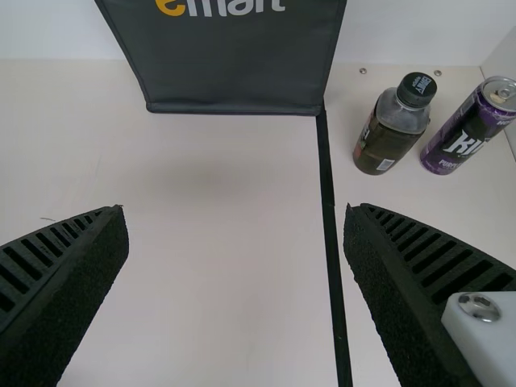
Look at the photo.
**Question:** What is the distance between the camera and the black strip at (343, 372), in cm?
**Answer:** I'd say 38.0 cm.

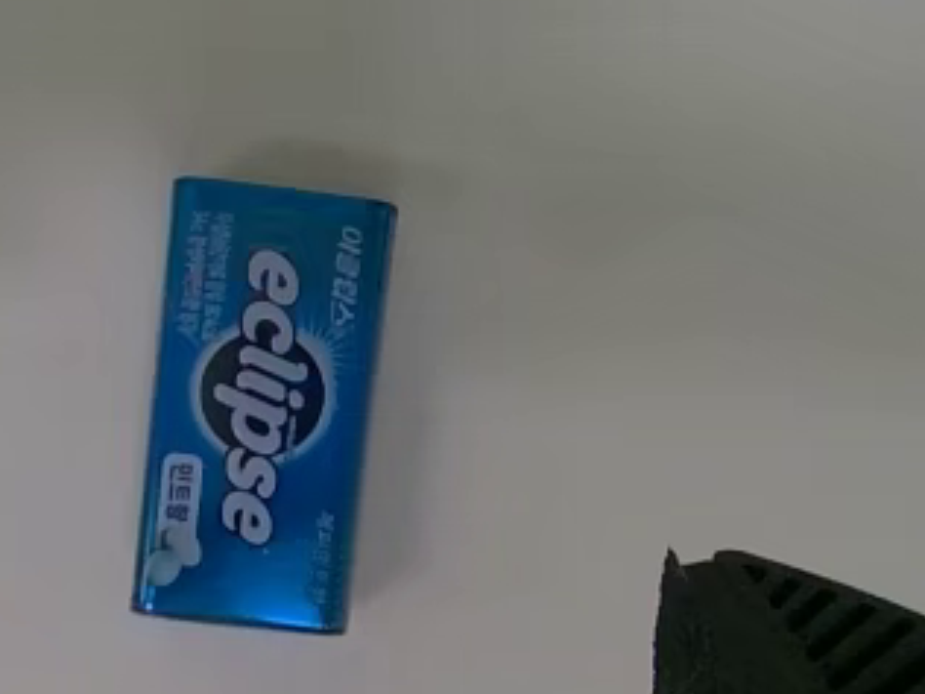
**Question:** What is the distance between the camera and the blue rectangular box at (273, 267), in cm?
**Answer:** I'd say 18.9 cm.

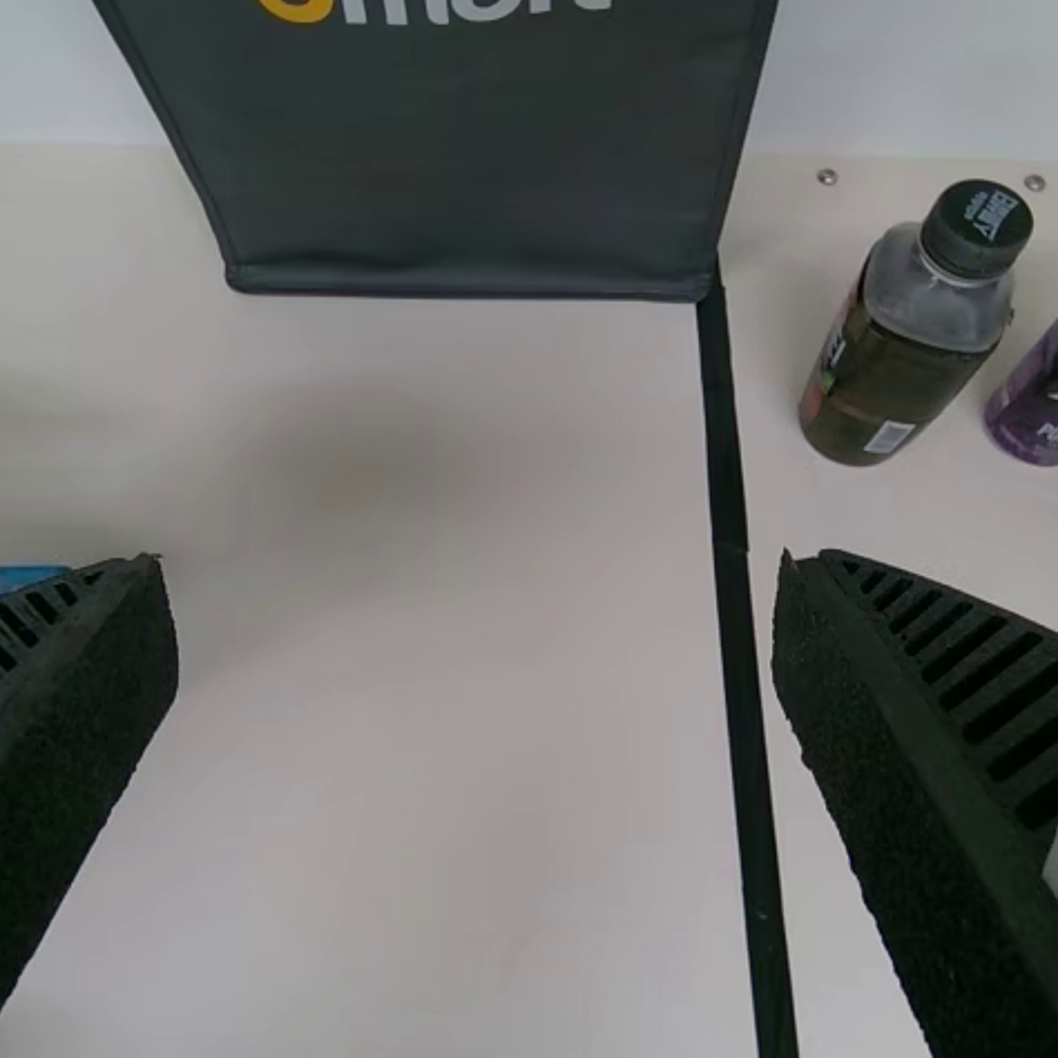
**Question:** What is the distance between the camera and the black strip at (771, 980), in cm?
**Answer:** I'd say 38.5 cm.

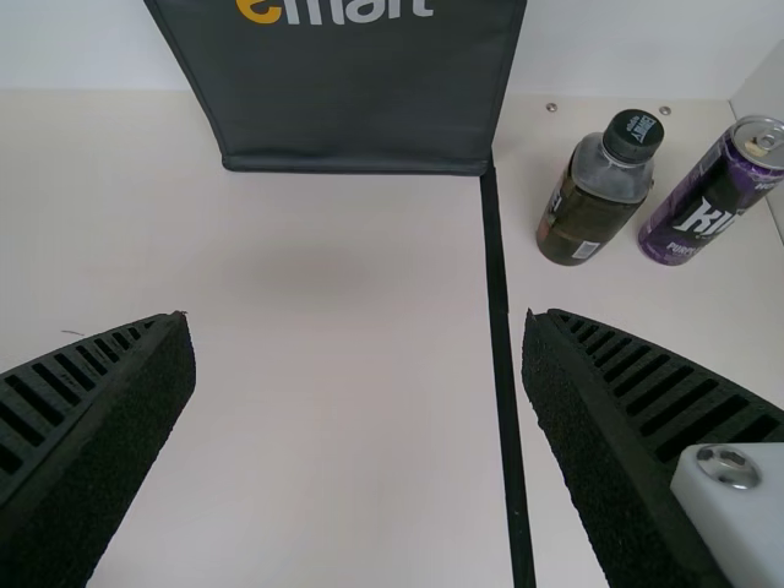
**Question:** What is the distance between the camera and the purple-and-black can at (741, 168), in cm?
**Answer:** I'd say 36.8 cm.

